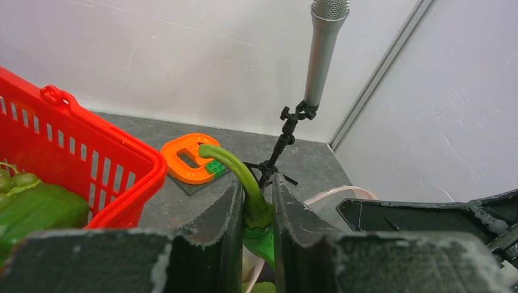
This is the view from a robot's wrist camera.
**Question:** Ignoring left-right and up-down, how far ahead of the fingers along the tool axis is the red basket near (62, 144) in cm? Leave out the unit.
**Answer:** 10.9

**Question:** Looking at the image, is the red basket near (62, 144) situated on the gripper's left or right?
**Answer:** left

